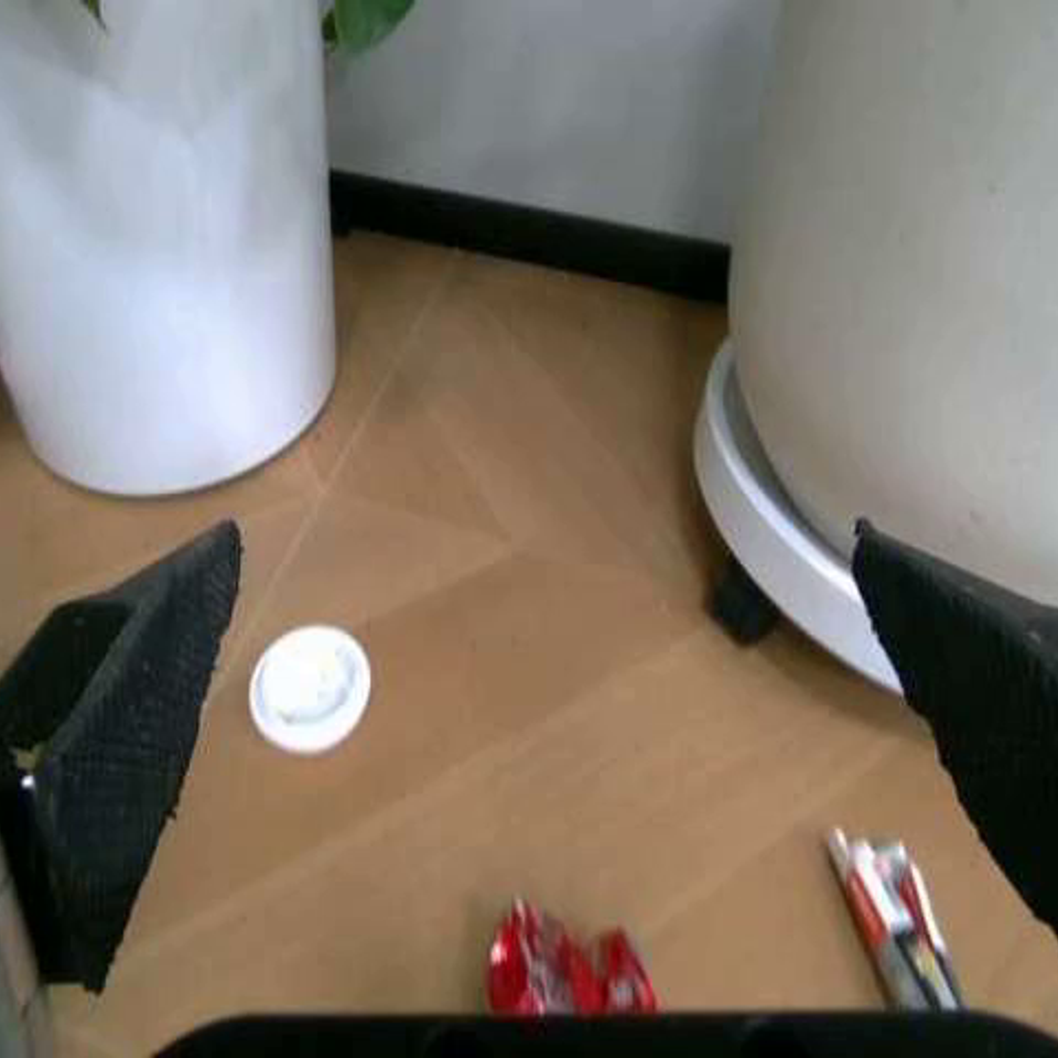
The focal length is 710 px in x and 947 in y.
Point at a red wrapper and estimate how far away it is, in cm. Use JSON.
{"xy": [567, 970], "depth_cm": 40.3}
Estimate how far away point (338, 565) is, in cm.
65.2
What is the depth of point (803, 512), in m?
0.54
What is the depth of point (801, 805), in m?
0.52
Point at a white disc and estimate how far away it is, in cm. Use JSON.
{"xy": [311, 688], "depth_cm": 55.6}
